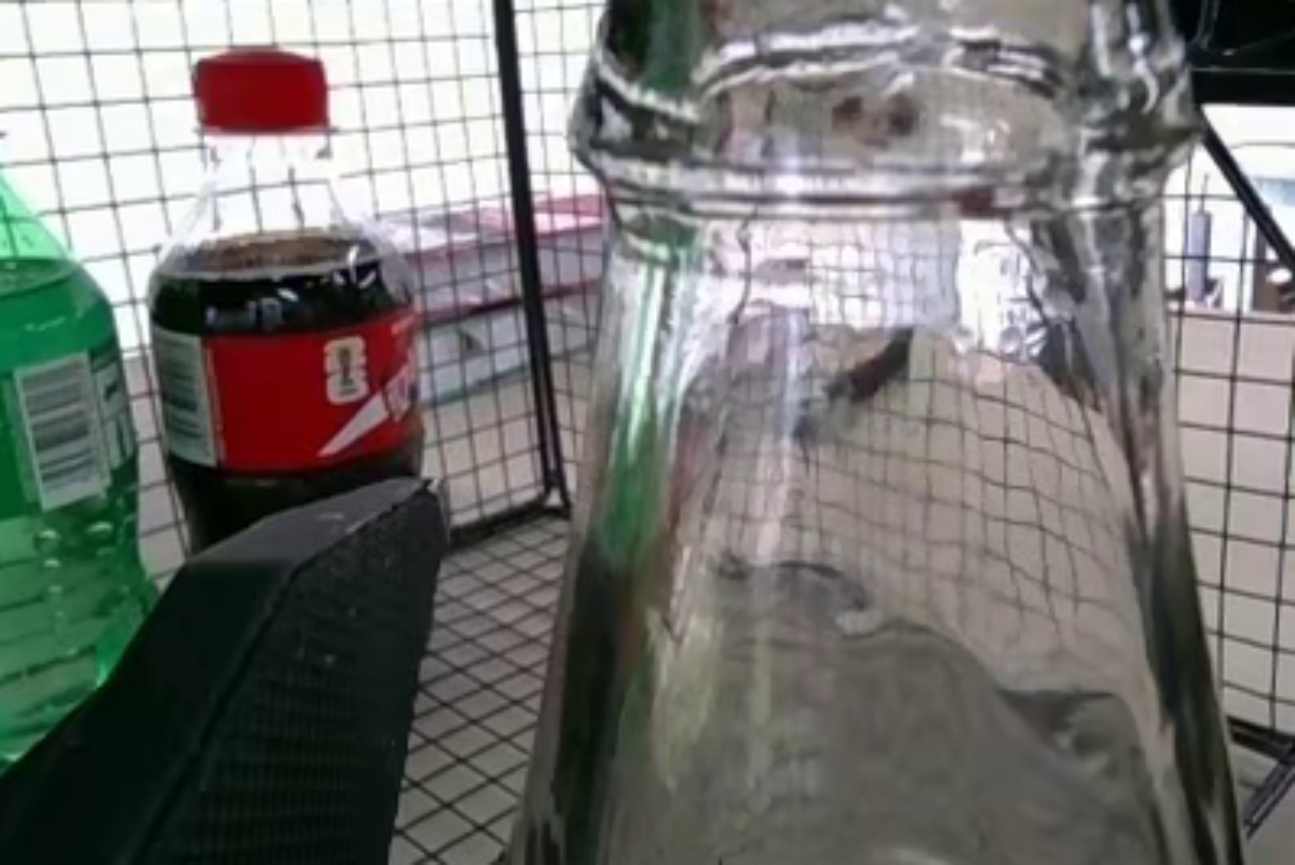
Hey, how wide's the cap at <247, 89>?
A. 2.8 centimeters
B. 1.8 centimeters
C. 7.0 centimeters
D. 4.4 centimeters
B
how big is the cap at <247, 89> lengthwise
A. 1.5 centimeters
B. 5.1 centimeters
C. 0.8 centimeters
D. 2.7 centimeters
D
